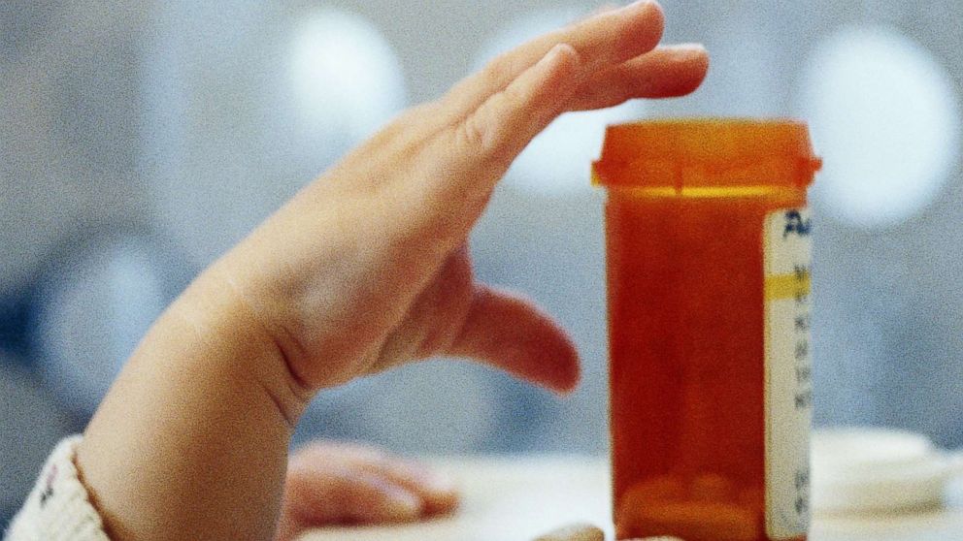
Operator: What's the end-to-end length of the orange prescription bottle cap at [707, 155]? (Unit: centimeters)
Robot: 4.0 cm
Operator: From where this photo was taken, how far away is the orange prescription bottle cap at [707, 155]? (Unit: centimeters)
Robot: 28.0 cm
